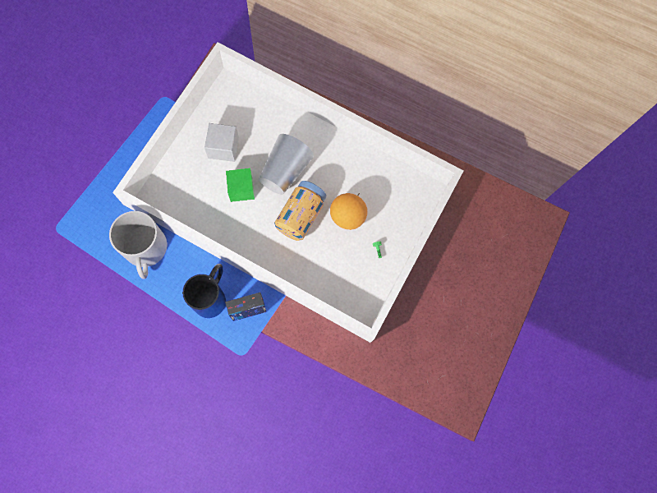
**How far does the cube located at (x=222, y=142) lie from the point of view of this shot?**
130 cm

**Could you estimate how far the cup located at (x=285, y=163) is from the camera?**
127 cm

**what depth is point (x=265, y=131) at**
137 cm

